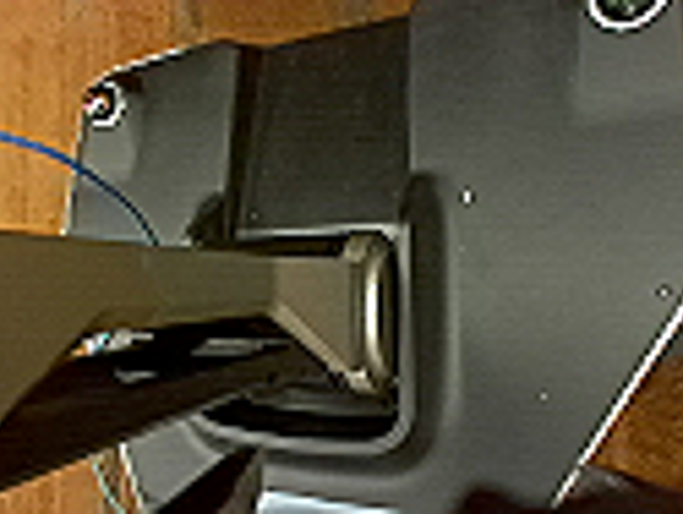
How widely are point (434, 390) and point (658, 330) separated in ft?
0.522

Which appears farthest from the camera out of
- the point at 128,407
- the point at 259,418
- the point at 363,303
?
the point at 259,418

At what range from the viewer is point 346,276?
0.320 metres

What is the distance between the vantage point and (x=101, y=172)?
1.870 ft

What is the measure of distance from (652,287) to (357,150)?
0.884ft

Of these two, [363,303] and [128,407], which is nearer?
[128,407]

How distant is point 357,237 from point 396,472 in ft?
0.594

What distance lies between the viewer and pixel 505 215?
387 millimetres

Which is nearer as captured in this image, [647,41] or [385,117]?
[647,41]

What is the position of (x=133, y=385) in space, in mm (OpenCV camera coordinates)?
(-86, 54, 206)

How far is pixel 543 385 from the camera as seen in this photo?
1.168 feet

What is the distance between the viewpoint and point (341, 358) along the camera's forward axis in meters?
0.313

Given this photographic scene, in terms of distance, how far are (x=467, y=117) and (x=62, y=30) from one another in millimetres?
977

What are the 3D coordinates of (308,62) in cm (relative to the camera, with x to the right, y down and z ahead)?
(-3.5, -21.0, 53.3)

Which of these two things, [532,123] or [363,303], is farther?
[532,123]

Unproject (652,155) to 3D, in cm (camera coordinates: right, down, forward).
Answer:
(22.7, -7.4, 35.9)

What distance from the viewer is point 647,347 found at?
33.8 cm

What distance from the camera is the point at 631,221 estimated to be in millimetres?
357

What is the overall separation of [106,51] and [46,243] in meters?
0.984

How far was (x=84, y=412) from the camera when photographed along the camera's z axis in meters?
0.177

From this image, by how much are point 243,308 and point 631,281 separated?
277 millimetres

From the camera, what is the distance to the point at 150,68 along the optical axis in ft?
1.866

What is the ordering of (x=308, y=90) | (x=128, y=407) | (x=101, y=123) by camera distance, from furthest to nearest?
(x=101, y=123) > (x=308, y=90) > (x=128, y=407)
